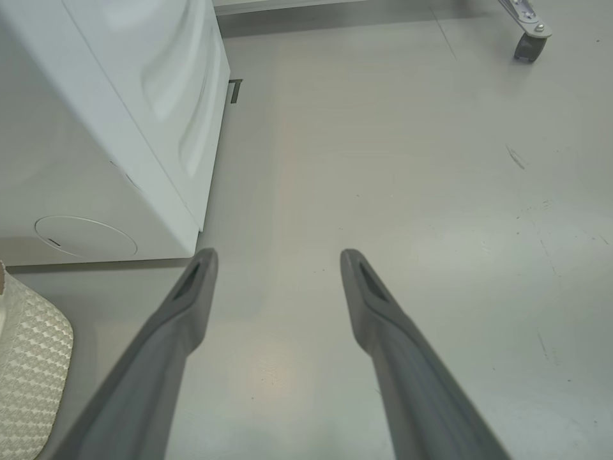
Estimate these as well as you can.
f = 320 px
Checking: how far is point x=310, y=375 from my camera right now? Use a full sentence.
From the viewpoint of this photo, point x=310, y=375 is 31.8cm away.

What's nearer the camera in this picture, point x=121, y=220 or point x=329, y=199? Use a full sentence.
Between point x=121, y=220 and point x=329, y=199, the one more in the foreground is point x=121, y=220.

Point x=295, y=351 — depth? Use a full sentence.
From the viewpoint of this photo, point x=295, y=351 is 33.2cm away.

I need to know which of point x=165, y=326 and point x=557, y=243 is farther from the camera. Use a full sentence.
In this photo, of point x=165, y=326 and point x=557, y=243, the more distant one is point x=557, y=243.

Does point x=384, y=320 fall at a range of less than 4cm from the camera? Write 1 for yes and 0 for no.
0

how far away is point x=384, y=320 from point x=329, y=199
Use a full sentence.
Point x=329, y=199 and point x=384, y=320 are 37.1cm apart.

